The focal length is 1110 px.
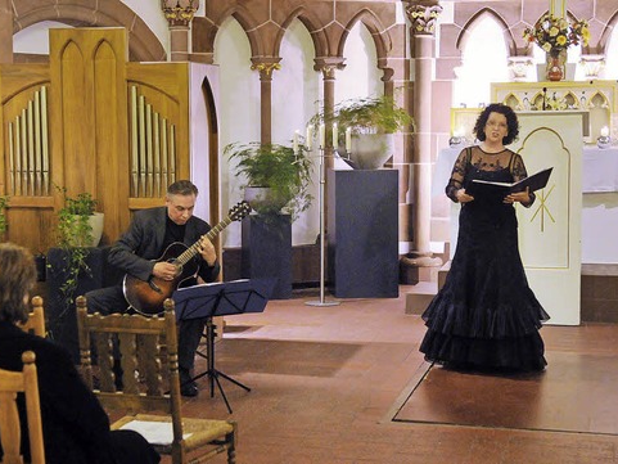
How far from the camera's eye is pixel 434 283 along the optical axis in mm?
10448

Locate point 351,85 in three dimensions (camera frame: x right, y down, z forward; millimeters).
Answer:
(428, -1482, 11281)

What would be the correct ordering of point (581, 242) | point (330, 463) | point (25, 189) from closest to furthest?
point (330, 463) < point (25, 189) < point (581, 242)

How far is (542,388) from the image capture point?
646 centimetres

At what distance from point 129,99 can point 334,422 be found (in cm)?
261

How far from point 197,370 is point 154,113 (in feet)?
5.38

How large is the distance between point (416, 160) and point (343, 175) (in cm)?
148

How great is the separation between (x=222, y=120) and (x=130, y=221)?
3.79m

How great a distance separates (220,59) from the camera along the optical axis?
35.3 ft

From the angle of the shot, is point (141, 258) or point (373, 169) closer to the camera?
point (141, 258)

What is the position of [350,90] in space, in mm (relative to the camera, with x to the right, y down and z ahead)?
(415, -1428, 11265)

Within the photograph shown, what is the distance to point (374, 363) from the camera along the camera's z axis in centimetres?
721

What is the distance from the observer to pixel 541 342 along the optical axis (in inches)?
273

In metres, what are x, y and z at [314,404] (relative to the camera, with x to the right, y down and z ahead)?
(0.03, 0.94, 6.09)

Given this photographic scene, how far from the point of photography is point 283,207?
10108 millimetres

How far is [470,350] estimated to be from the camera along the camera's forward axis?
272 inches

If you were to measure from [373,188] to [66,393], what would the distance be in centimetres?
717

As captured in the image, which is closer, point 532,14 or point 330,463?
point 330,463

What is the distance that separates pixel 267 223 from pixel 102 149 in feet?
10.4

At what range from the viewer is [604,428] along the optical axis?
560cm

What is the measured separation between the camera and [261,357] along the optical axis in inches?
289

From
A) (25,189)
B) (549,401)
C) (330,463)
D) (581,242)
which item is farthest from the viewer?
(581,242)

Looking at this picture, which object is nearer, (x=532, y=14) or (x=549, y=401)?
(x=549, y=401)
